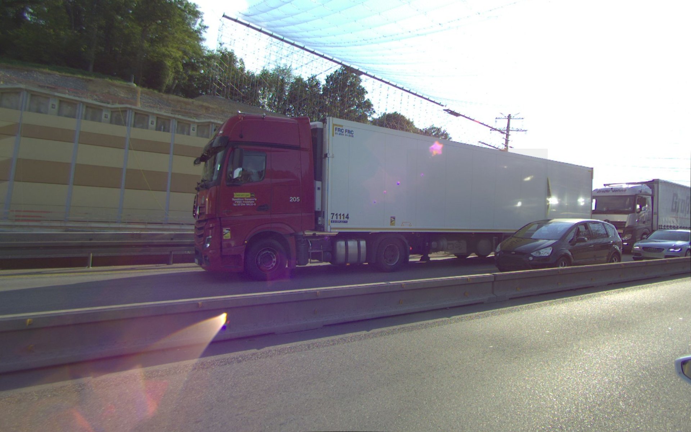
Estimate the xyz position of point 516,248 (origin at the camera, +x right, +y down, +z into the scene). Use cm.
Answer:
(471, 82, 988)

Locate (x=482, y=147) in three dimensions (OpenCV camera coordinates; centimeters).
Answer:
(467, -237, 1230)

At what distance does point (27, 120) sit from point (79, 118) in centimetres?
469

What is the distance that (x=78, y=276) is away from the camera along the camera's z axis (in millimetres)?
8094

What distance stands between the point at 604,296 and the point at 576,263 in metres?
1.34

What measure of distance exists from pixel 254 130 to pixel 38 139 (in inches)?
1776

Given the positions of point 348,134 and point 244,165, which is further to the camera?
point 348,134

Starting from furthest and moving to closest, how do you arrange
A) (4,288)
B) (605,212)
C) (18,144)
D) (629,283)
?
(18,144), (605,212), (629,283), (4,288)

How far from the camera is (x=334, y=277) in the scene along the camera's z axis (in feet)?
28.5

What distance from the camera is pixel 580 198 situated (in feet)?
51.7

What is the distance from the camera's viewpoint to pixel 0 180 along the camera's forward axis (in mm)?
37149

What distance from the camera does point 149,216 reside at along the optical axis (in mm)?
44209

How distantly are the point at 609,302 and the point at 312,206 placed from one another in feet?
21.6

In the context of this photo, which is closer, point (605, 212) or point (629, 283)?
point (629, 283)

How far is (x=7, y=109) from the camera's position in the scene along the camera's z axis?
1502 inches

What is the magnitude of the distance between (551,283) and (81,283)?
997 cm

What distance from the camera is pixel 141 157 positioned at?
44.6 metres

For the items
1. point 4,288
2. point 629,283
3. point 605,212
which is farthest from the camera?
point 605,212

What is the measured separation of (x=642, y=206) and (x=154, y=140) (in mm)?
49556

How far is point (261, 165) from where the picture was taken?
8.53m

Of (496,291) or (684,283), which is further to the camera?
(684,283)

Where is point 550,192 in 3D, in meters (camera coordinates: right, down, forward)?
(8.30, -1.04, 14.54)

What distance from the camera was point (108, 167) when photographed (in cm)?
4258
